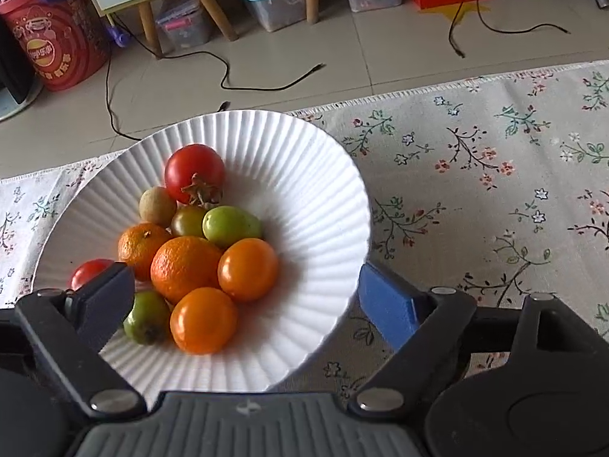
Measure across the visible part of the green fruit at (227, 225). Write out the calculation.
Actual size ≈ 3.1 cm
Edges: (203, 233), (255, 217)
Apparent size = sqrt((255 - 203)^2 + (233 - 217)^2) = 54 px
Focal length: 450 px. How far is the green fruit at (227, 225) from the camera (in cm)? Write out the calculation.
Depth = focal length * actual size / apparent size = 450 * 3.1 / 54 = 25.8 cm
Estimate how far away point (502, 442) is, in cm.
4.2
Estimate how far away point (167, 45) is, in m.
1.212
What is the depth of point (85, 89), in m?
1.248
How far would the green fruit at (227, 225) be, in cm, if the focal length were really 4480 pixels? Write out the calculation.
Depth = focal length * actual size / apparent size = 4480 * 3.1 / 54 = 257.2 cm
